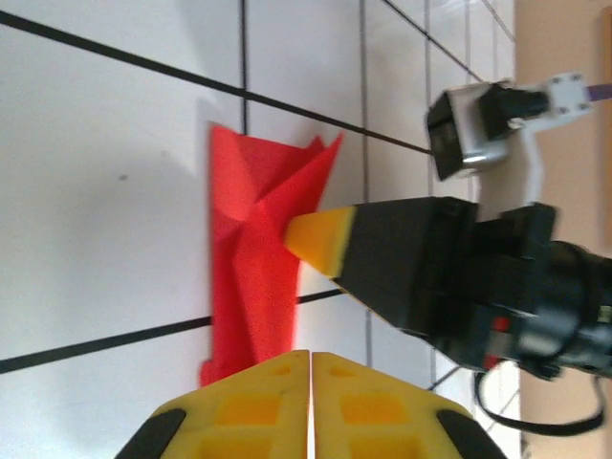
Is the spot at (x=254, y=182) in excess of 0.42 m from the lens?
Nope
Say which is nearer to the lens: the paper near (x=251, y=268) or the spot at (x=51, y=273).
spot at (x=51, y=273)
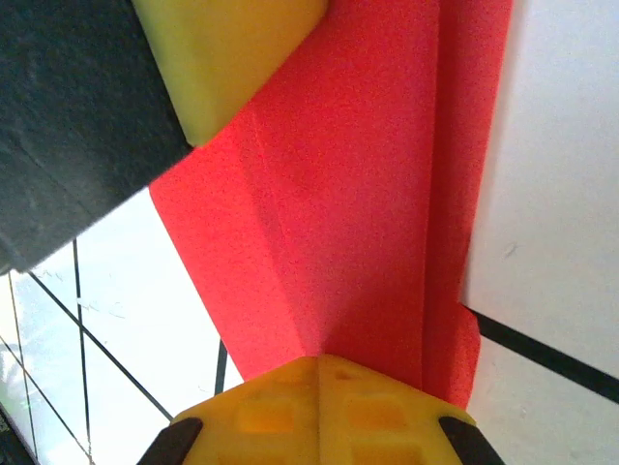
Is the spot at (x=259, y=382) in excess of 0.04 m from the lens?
Yep
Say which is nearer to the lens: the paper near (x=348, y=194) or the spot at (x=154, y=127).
spot at (x=154, y=127)
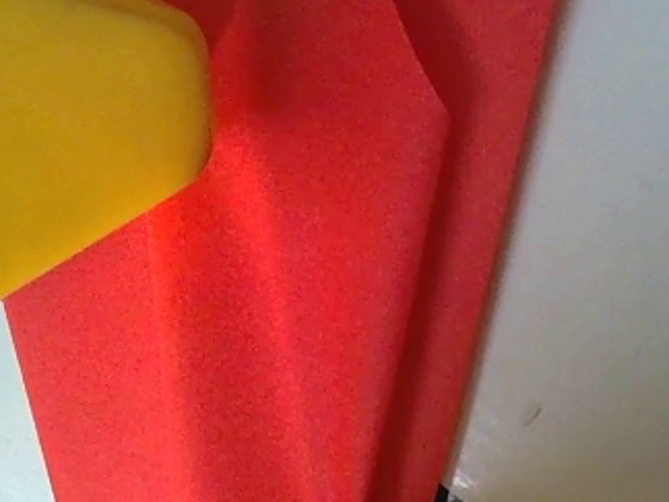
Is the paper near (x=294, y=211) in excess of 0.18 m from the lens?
Nope
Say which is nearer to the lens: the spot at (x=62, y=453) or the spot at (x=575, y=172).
spot at (x=575, y=172)
